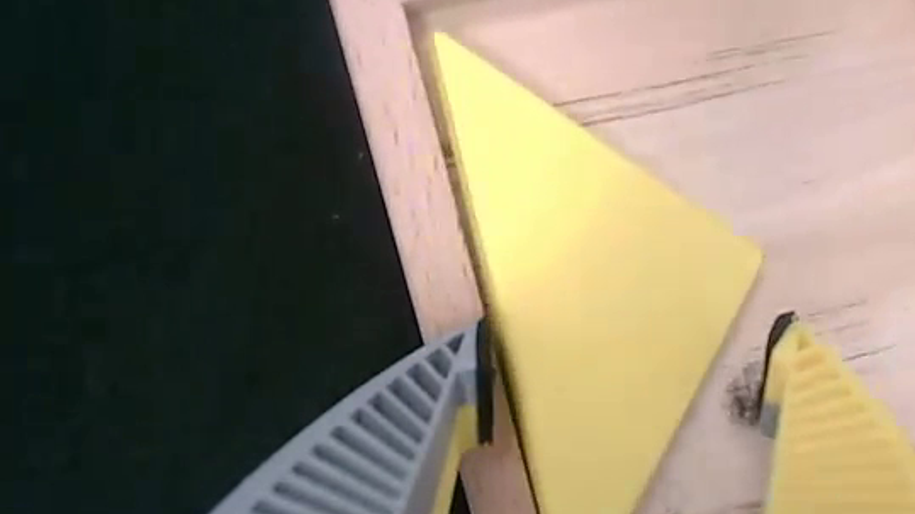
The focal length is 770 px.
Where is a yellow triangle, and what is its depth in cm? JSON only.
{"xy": [617, 282], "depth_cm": 13.3}
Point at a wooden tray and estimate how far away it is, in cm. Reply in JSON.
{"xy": [774, 36], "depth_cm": 14.5}
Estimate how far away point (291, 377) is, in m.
0.123
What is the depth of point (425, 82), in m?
0.129
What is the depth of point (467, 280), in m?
0.127
